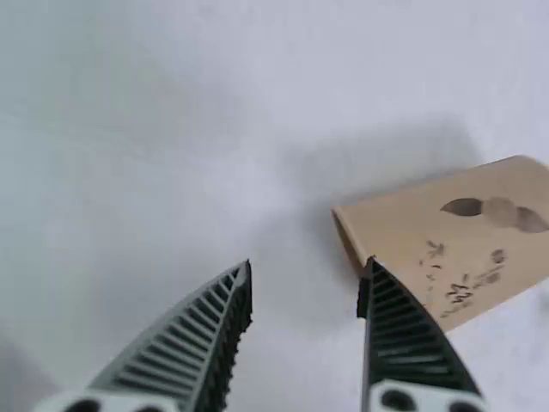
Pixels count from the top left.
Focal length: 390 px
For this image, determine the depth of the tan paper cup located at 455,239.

Approximately 5.8in.

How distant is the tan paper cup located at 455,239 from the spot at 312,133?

Approximately 3.6in.

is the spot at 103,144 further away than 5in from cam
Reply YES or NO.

YES.

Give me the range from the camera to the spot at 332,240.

Approximately 8.3in.

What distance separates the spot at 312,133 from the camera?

Approximately 8.2in.

